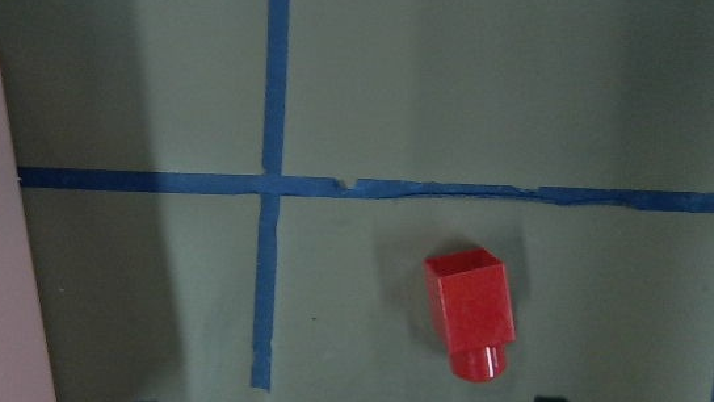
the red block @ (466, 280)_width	1.4 inches
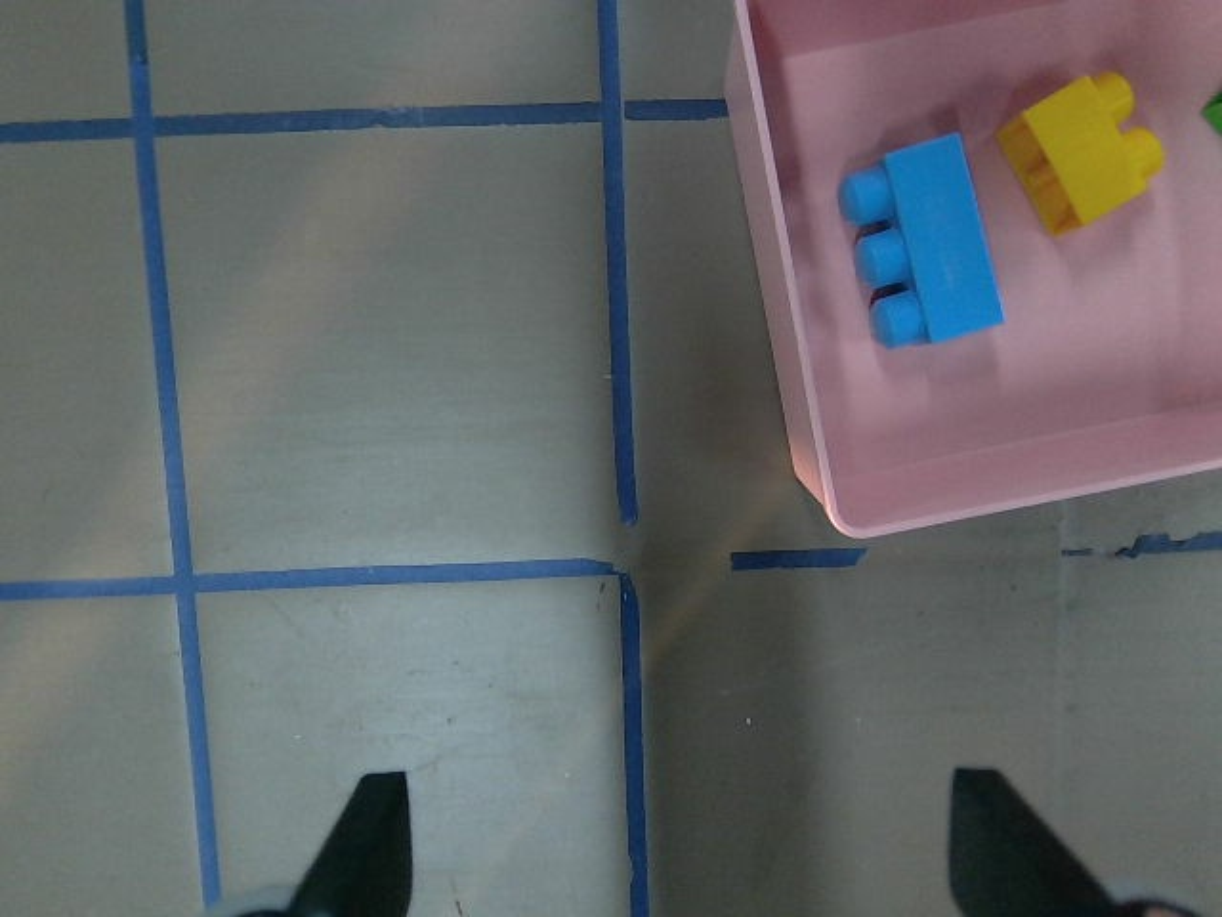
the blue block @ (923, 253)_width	2.4 inches
